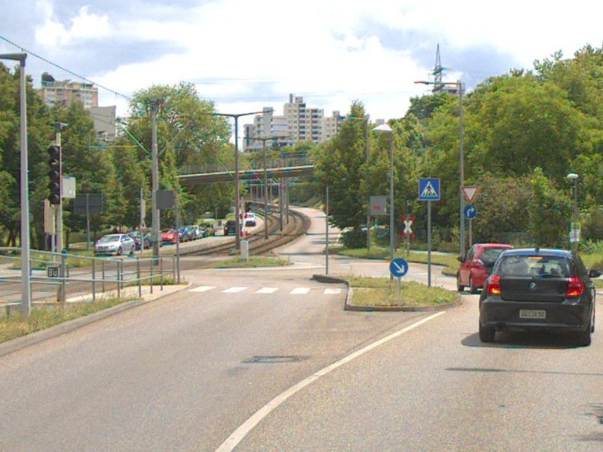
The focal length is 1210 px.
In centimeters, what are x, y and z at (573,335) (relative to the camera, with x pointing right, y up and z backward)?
(403, -156, -1762)

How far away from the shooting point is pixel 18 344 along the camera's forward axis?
16.4m

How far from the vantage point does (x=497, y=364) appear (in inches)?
596

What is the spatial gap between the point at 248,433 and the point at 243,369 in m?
4.40

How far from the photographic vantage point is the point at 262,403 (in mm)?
11496

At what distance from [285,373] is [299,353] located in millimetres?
2663

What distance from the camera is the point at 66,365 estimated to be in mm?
14992

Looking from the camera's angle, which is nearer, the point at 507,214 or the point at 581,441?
the point at 581,441

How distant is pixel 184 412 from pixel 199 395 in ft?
4.07

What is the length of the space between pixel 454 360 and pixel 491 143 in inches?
2473

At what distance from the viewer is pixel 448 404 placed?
11503mm

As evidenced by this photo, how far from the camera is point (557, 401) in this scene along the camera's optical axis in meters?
11.6

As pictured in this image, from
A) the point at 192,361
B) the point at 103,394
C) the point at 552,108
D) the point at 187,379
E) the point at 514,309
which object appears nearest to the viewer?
the point at 103,394

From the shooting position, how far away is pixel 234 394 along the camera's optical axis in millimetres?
12126

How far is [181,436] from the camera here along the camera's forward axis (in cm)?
965

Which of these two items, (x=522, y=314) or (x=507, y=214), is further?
(x=507, y=214)

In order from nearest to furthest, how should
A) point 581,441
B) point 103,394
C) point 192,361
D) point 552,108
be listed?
point 581,441 < point 103,394 < point 192,361 < point 552,108

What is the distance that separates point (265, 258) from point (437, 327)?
1714 inches

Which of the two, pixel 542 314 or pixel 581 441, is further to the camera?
pixel 542 314

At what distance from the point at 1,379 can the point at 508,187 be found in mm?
58923

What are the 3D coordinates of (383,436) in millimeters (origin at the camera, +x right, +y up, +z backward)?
(658, -1607, -9602)

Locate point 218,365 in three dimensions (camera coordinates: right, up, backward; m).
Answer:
(-1.01, -1.64, -14.95)

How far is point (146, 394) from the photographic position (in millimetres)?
12328
